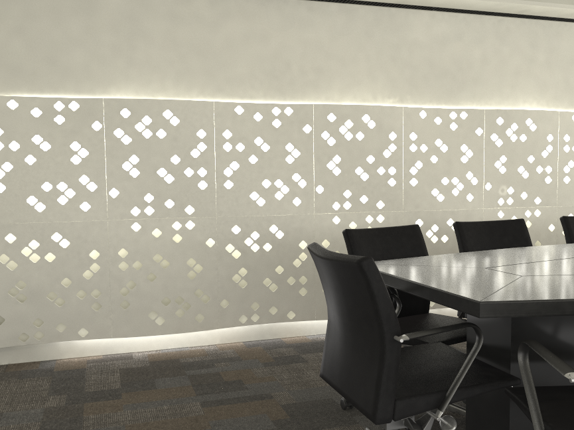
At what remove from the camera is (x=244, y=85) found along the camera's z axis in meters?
3.43

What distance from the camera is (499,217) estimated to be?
3959mm

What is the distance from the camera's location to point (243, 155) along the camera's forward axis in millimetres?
3392

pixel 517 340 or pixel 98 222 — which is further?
pixel 98 222

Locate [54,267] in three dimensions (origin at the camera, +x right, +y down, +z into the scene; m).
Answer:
(-1.23, 0.28, 3.10)

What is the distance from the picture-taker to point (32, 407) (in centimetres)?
251

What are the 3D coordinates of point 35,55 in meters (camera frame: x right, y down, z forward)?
(-1.32, -0.83, 3.09)

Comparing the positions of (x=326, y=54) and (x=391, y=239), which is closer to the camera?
(x=391, y=239)

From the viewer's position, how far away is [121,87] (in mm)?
3227

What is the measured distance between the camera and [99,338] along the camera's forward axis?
320 centimetres

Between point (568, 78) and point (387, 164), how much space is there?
60.8 inches

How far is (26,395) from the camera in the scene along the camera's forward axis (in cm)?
265

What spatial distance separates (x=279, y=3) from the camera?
3475 mm

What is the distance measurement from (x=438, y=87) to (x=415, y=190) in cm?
69

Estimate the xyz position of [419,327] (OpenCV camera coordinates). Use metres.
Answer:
(0.50, 0.43, 2.24)

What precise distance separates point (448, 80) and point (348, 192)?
1000 mm

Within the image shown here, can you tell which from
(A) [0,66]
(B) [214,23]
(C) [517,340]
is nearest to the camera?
(C) [517,340]

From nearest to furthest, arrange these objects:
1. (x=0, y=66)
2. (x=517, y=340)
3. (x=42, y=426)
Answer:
(x=517, y=340) → (x=42, y=426) → (x=0, y=66)

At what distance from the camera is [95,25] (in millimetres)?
3173

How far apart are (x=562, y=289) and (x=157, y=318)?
2.35 m

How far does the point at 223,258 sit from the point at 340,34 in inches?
60.3

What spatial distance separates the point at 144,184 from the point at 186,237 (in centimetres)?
38

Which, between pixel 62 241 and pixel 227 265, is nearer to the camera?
pixel 62 241
